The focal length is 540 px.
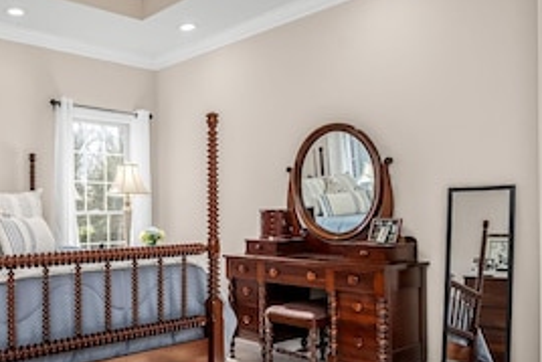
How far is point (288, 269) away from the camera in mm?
3789

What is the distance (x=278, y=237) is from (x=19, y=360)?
2.45m

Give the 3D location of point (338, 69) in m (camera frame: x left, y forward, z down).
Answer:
(-0.43, 4.30, -0.80)

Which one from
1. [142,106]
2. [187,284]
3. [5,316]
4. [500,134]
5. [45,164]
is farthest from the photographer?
[142,106]

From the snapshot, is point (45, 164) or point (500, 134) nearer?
point (500, 134)

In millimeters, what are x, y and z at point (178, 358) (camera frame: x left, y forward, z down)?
(496, 2789, 950)

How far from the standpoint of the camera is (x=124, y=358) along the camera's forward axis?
2.51 metres

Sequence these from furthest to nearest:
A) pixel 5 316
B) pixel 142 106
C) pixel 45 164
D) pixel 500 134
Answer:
1. pixel 142 106
2. pixel 45 164
3. pixel 500 134
4. pixel 5 316

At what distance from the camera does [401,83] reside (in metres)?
4.00

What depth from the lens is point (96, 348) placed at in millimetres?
2407

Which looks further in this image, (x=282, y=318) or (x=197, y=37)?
(x=197, y=37)

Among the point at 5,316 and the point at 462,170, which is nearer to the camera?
the point at 5,316

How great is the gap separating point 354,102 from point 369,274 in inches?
52.8

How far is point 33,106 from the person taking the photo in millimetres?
4512

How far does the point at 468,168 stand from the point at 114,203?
3112 mm

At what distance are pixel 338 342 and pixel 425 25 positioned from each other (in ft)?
6.93

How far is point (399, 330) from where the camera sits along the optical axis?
3.57 metres

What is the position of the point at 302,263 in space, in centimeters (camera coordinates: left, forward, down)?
(-17, 370, 55)

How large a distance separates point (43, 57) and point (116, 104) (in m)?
0.88

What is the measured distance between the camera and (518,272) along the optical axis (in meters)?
3.52

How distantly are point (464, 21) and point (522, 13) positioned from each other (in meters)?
0.31

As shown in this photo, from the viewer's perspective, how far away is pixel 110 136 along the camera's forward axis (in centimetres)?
527

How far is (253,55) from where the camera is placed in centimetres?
482
